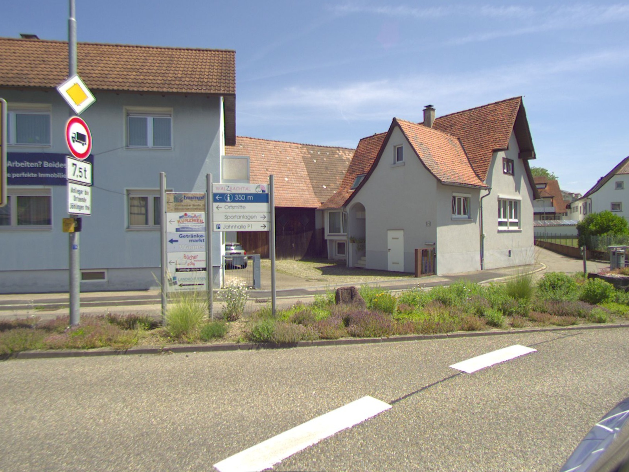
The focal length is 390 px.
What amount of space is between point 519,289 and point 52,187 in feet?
43.6

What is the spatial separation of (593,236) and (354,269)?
20.8 metres

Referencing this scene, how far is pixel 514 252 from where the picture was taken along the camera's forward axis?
22.6 m

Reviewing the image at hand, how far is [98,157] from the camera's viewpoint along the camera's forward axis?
12.3 m

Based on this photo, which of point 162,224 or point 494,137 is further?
point 494,137

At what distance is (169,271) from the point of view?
598 centimetres

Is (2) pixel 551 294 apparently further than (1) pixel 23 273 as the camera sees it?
No

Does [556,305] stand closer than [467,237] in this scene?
Yes

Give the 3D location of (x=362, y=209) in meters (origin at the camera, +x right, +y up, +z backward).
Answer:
(2.82, 1.53, -23.12)

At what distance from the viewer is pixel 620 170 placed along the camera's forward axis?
211 ft

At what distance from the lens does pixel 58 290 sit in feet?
40.0

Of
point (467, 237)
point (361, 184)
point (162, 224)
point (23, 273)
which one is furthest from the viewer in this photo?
point (361, 184)

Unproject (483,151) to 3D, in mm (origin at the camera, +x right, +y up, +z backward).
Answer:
(9067, 4362, -21428)

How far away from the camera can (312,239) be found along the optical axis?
28.7m

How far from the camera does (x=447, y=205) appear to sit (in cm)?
1826

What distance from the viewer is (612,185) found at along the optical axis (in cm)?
6487

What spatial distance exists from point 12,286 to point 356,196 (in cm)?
1600

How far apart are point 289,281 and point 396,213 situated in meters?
6.62

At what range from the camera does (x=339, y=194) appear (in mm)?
27712

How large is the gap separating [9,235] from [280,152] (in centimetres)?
2097

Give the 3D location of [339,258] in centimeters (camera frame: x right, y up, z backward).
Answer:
(166, -147, -2693)

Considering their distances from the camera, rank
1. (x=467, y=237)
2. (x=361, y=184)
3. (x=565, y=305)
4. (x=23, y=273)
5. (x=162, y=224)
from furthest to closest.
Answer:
(x=361, y=184), (x=467, y=237), (x=23, y=273), (x=565, y=305), (x=162, y=224)

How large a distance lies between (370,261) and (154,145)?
12.6 meters
